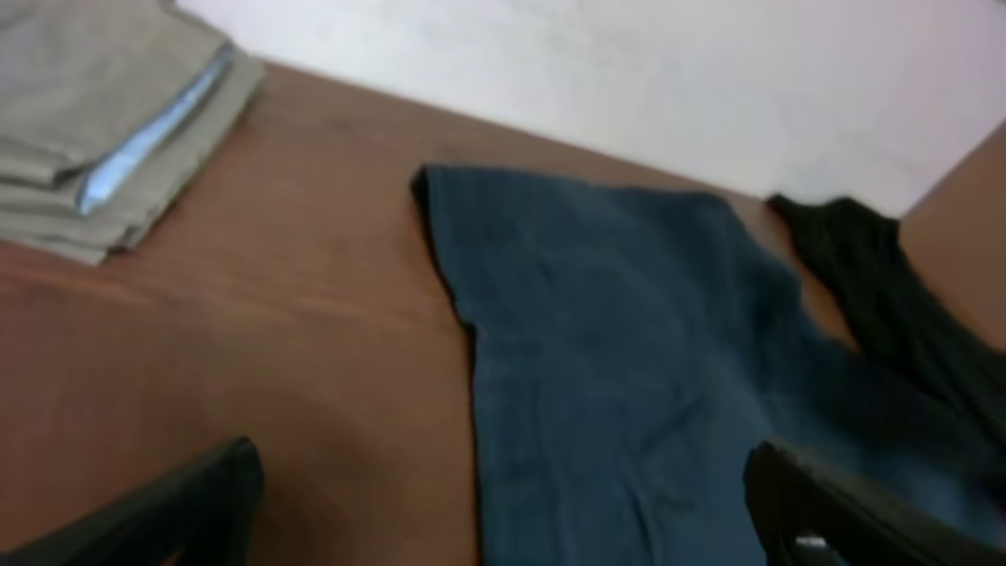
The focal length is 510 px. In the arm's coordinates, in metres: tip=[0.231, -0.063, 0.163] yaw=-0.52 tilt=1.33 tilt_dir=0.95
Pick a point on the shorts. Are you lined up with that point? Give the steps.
Shorts: at (631, 346)
Spot straight below the gripper: below the picture
Gap right in the picture ~ 0.175 m
Gap up in the picture ~ 0.227 m
Picture right, in the arm's axes = (cos(yaw), sin(yaw)) = (cos(-0.52), sin(-0.52)) = (0.868, -0.497)
Picture up, in the arm's axes = (-sin(yaw), cos(yaw)) = (0.497, 0.868)
Move = gap right * picture right + gap up * picture up = 0.175 * (0.868, -0.497) + 0.227 * (0.497, 0.868) = (0.265, 0.110) m
Target = tip + move = (0.231, -0.063) + (0.265, 0.110) = (0.496, 0.047) m
Length of the move = sqrt(0.265**2 + 0.110**2) = 0.287 m
Lined up (within 0.02 m)? 0.287 >= 0.02, so no
